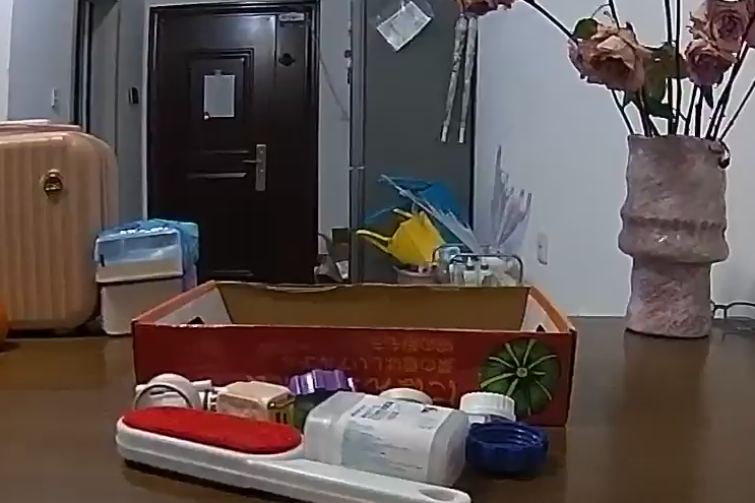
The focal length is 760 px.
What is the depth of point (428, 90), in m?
3.284
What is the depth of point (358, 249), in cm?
344.3
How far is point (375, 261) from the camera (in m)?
3.424
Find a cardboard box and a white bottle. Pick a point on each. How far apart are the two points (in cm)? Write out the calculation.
Cardboard box: pixel (448, 342), depth ≈ 52.5 cm
White bottle: pixel (403, 439), depth ≈ 40.9 cm
Offset across the image ≈ 6.3 cm
Depth offset = 52.5 − 40.9 = 11.6 cm
Straight-line distance = √(offset across the image² + depth offset²) = √(6.3² + 11.6²) = 13.2 cm
